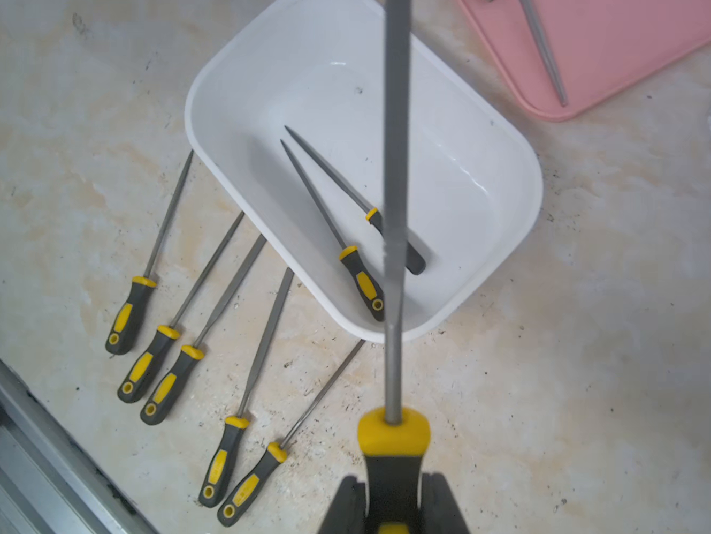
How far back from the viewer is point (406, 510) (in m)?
0.076

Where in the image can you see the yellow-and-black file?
(393, 158)

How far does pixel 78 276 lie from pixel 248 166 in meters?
0.180

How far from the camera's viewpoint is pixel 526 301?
0.258 meters

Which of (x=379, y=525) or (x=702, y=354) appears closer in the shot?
(x=379, y=525)

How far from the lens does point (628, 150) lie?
10.26 inches

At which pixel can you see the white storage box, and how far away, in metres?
(247, 75), 0.299 metres

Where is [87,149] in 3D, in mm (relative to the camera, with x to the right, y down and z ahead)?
(-253, -105, 375)

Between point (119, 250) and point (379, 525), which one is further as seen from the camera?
point (119, 250)

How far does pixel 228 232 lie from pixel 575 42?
0.327 metres

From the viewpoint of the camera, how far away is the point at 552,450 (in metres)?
0.238

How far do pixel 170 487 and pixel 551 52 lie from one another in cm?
44.4

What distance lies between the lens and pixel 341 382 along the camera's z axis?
0.280 m

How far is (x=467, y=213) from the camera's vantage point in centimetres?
27.4

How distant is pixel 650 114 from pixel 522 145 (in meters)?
0.135

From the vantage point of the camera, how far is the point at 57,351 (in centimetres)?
33.8

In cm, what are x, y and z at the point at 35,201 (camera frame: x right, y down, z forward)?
(-29.8, -5.8, 37.6)

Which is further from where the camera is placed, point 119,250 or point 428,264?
point 119,250

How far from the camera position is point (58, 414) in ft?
1.068
